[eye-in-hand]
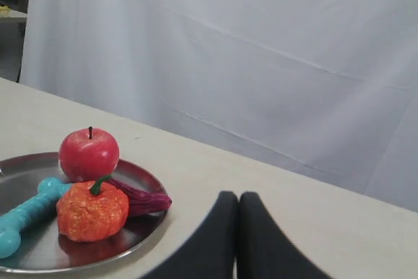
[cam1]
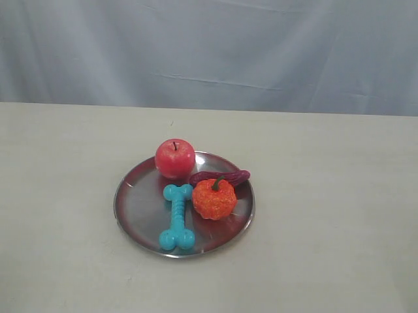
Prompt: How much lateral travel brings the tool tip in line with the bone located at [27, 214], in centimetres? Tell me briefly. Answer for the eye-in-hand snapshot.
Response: Looks like 23.1 centimeters to the left.

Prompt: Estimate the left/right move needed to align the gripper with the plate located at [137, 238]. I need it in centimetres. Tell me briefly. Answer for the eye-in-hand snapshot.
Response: 11.1 centimeters to the left.

